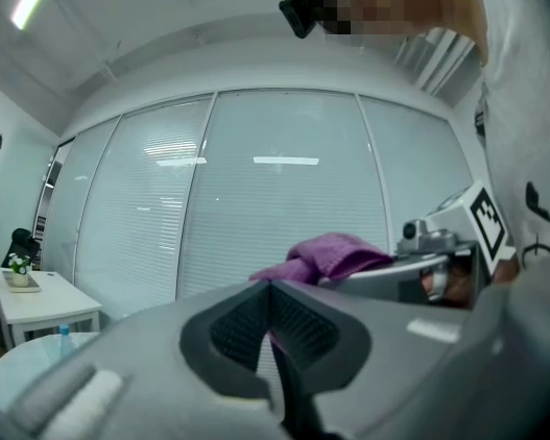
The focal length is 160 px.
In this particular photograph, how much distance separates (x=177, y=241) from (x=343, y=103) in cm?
145.6

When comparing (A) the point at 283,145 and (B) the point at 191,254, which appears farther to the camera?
(A) the point at 283,145

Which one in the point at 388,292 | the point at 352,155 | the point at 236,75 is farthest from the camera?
the point at 236,75

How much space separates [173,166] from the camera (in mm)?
861

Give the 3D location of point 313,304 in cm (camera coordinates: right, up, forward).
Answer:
(2.1, -4.5, 7.9)

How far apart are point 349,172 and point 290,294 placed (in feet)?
2.988

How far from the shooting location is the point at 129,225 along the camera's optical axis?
787 mm

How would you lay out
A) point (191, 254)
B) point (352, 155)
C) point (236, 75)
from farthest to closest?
point (236, 75), point (352, 155), point (191, 254)

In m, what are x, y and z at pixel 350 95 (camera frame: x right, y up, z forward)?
(0.617, 0.966, 0.963)

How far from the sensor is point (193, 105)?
0.970 meters

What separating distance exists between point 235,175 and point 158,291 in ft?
2.607

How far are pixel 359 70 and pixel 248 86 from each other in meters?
1.083

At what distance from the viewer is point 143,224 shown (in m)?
0.790

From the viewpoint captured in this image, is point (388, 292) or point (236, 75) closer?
point (388, 292)

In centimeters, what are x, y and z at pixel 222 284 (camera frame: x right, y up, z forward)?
(-25.3, -32.3, 73.4)

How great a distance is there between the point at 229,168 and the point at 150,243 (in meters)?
0.650

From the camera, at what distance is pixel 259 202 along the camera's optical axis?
0.811 m

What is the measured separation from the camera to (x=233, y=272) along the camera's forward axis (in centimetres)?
74.6

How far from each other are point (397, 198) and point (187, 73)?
2.107m

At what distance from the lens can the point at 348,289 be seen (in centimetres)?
10.1

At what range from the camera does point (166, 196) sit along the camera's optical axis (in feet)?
2.696

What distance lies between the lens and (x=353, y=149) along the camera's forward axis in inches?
34.20

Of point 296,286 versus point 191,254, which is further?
point 191,254
